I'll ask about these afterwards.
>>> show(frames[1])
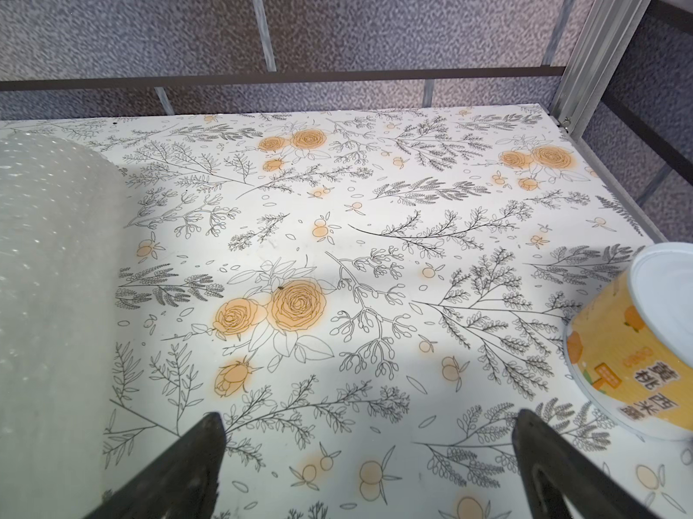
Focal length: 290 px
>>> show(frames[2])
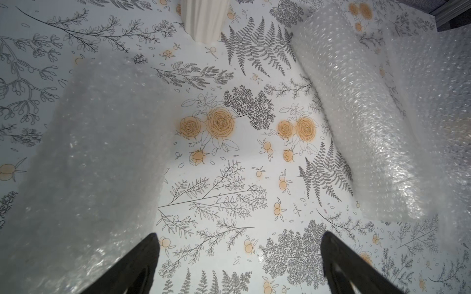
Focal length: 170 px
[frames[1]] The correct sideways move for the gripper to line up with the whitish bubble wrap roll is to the left.
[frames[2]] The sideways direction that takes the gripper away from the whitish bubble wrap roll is left.
